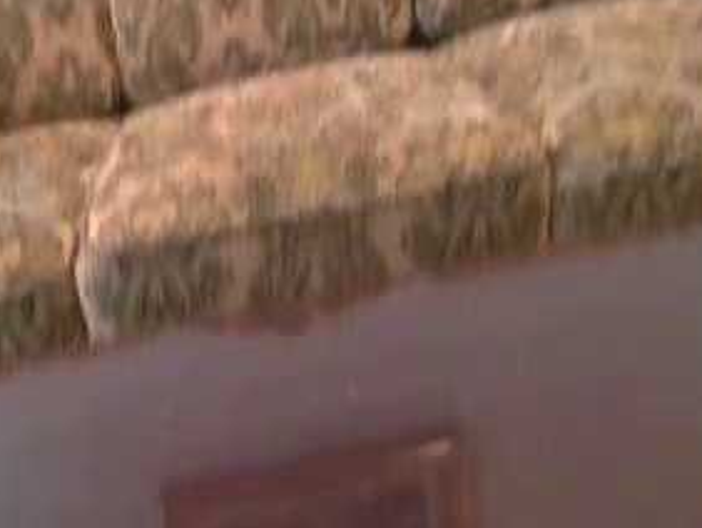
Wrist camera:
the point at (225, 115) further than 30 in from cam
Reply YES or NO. YES
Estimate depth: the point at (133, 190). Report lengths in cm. 98.9
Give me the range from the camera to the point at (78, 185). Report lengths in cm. 107.7
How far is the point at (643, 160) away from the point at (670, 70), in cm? 13.9
